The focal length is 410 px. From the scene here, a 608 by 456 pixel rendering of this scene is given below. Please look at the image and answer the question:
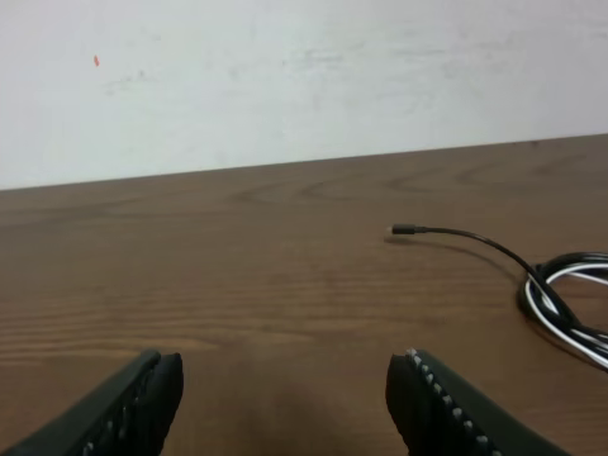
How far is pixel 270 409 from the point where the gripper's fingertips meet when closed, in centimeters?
19.7

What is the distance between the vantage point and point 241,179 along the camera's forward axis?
1.896ft

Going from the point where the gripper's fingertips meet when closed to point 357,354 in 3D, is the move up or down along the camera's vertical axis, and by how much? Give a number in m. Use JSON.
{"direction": "down", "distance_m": 0.060}

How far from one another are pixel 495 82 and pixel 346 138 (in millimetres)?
222

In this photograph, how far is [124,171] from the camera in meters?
0.600

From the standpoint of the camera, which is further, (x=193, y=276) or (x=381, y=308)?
(x=193, y=276)

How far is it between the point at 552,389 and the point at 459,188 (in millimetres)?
292

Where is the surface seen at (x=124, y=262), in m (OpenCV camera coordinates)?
(-0.187, 0.036, 0.420)

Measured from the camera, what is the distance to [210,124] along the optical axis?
0.578 m

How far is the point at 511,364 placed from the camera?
0.293m

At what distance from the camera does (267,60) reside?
0.544 meters

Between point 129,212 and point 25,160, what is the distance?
208 mm

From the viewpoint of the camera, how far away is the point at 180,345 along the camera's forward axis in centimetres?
32.2

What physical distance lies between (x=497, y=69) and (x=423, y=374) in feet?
1.996

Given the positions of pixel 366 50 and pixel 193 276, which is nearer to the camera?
pixel 193 276

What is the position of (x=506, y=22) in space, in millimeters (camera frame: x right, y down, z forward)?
(266, -272, 552)

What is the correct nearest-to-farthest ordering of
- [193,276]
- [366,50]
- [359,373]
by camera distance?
[359,373] < [193,276] < [366,50]

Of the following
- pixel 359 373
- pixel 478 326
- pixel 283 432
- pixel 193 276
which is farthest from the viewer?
pixel 193 276

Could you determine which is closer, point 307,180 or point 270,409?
point 270,409

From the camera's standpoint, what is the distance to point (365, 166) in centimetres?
59.2

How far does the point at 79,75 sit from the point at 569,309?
60.1 centimetres

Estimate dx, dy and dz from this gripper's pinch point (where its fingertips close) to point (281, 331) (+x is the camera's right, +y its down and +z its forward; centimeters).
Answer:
(-1.3, 4.9, 23.5)

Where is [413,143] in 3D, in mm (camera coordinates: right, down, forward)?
(163, -126, 625)

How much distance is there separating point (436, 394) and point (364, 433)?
204mm

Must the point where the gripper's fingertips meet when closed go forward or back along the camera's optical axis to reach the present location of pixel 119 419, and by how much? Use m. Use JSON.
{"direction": "back", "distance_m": 0.026}

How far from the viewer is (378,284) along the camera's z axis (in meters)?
0.372

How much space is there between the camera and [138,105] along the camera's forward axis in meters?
0.555
